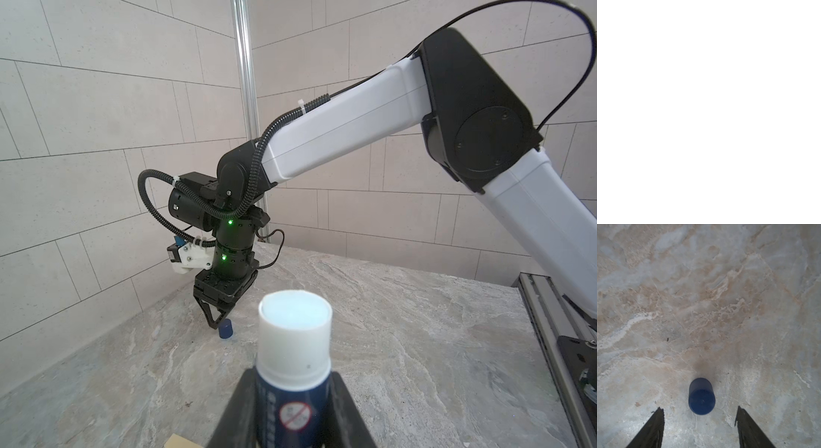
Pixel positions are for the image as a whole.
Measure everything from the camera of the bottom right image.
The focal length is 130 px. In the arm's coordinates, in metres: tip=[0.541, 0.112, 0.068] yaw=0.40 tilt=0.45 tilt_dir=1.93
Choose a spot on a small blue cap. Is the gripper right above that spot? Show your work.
Small blue cap: at (702, 396)
Going straight down, the gripper lands at: (698, 403)
Offset right in the picture ≈ 0.004 m
Offset up in the picture ≈ 0.006 m
Picture right, in the arm's axes = (cos(yaw), sin(yaw)) = (cos(0.40), sin(0.40)) = (0.921, 0.389)
Picture up, in the arm's axes = (-sin(yaw), cos(yaw)) = (-0.389, 0.921)
Move = offset right * picture right + offset up * picture up = 0.004 * (0.921, 0.389) + 0.006 * (-0.389, 0.921) = (0.001, 0.007) m
Target = tip + move = (0.541, 0.112) + (0.001, 0.007) = (0.542, 0.119) m
Distance to move = sqrt(0.001^2 + 0.007^2) = 0.007 m
Lined up (within 0.02 m)? 0.007 < 0.02, so yes
